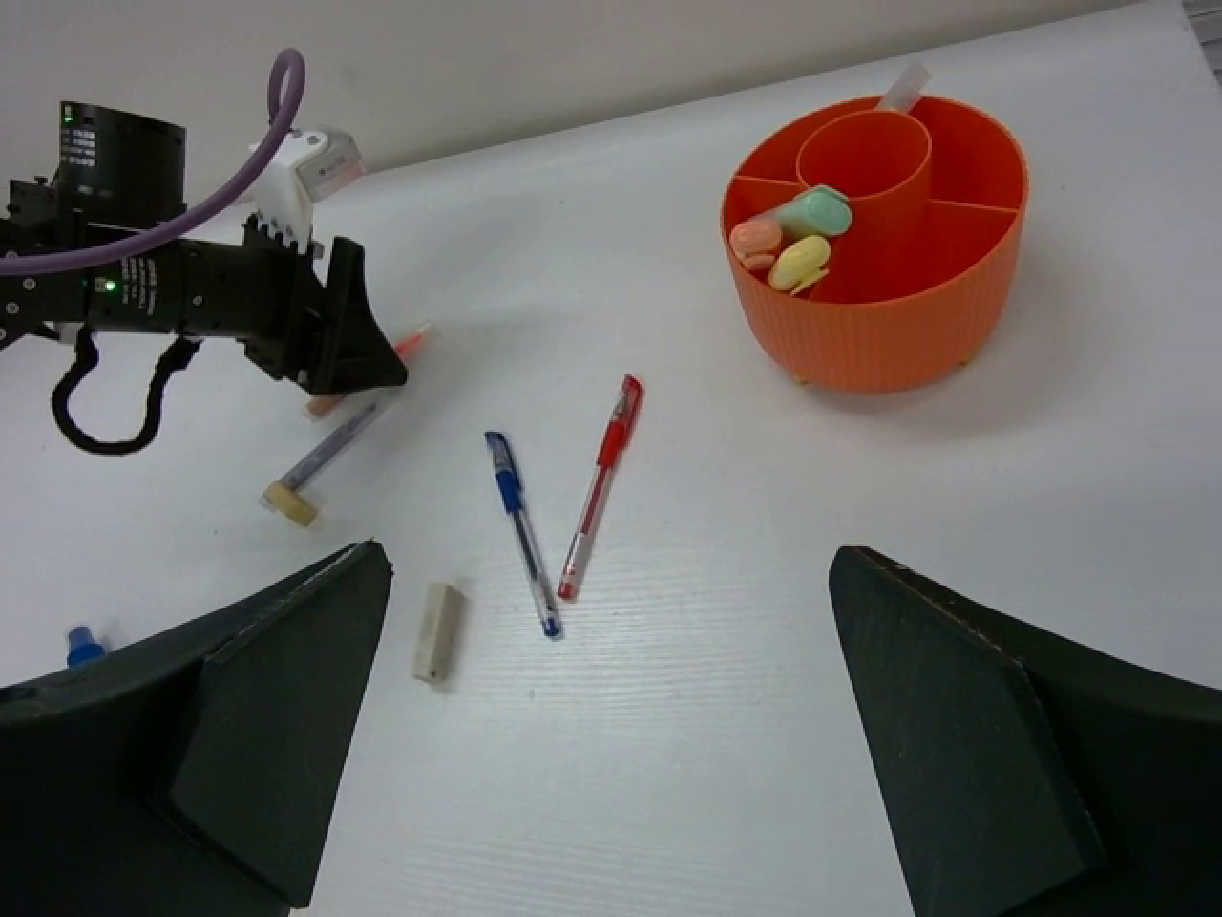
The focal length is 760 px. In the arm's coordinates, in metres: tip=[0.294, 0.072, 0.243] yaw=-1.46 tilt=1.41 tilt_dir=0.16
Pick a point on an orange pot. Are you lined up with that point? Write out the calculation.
Orange pot: at (898, 325)
Spot straight below the gripper: (777, 764)
Offset right in the image ≈ 0.087 m
Offset up in the image ≈ 0.178 m
Image right, in the arm's axes = (cos(yaw), sin(yaw)) = (cos(-1.46), sin(-1.46)) = (0.111, -0.994)
Image up, in the arm's axes = (-sin(yaw), cos(yaw)) = (0.994, 0.111)
Move = offset right × image right + offset up × image up = 0.087 × (0.111, -0.994) + 0.178 × (0.994, 0.111) = (0.187, -0.067) m
Target = tip + move = (0.294, 0.072) + (0.187, -0.067) = (0.481, 0.005) m
Distance to move = √(0.187² + (-0.067)²) = 0.199 m
Lined up (within 0.02 m)? 0.199 ≥ 0.02, so no
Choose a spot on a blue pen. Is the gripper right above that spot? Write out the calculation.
Blue pen: at (520, 533)
Spot straight below the gripper: (777, 764)
Offset right in the image ≈ -0.136 m
Offset up in the image ≈ 0.135 m
Image right, in the arm's axes = (cos(yaw), sin(yaw)) = (cos(-1.46), sin(-1.46)) = (0.111, -0.994)
Image up, in the arm's axes = (-sin(yaw), cos(yaw)) = (0.994, 0.111)
Move = offset right × image right + offset up × image up = -0.136 × (0.111, -0.994) + 0.135 × (0.994, 0.111) = (0.119, 0.150) m
Target = tip + move = (0.294, 0.072) + (0.119, 0.150) = (0.413, 0.222) m
Distance to move = √(0.119² + 0.150²) = 0.191 m
Lined up (within 0.02 m)? 0.191 ≥ 0.02, so no
